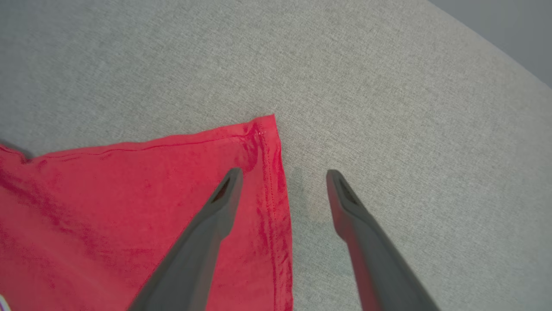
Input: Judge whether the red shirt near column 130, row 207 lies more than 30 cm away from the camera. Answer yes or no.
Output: no
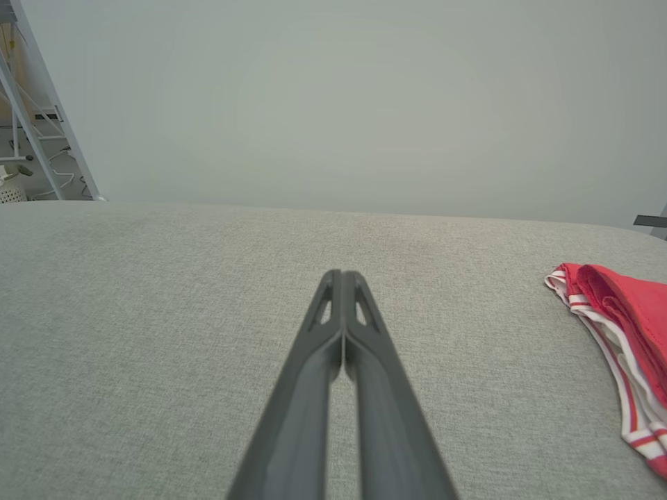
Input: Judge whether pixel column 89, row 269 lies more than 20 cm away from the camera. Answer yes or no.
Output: yes
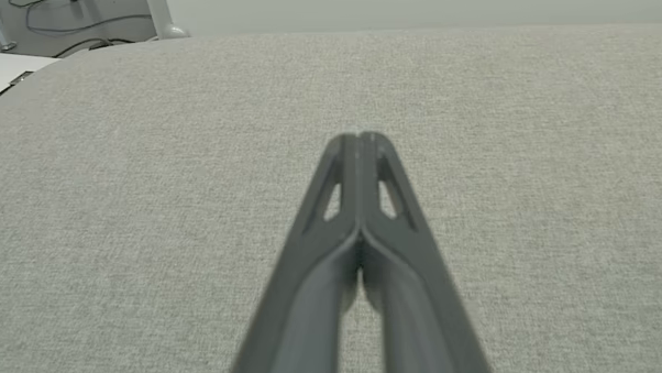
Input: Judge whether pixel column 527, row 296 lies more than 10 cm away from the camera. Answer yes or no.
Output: yes
